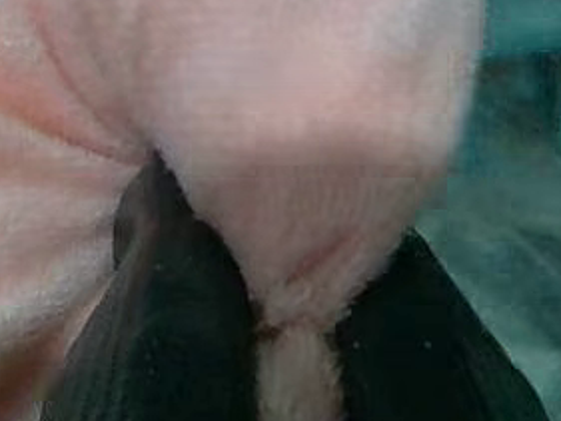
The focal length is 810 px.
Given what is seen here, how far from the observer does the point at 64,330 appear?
0.10 meters

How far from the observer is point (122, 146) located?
9.4cm

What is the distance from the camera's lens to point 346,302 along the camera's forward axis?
7.0cm

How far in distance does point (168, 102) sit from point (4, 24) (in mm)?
31

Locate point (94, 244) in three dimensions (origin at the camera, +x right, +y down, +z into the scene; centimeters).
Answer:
(-2.3, 0.4, 9.7)

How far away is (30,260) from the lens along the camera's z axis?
0.315 ft

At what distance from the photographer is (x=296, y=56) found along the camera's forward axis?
0.230ft

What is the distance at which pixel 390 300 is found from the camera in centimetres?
6.9

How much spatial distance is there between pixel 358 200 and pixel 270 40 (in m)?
0.02

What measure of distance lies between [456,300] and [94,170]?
0.155 feet

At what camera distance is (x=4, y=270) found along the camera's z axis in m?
0.10

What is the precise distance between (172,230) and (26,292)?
0.102 feet

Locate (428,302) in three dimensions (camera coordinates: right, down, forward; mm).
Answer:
(12, 7, 69)

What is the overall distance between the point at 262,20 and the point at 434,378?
0.109 feet

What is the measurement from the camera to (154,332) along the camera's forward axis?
6.4cm

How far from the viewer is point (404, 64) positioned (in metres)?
0.07

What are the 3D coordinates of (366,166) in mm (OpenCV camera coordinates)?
(7, -4, 68)
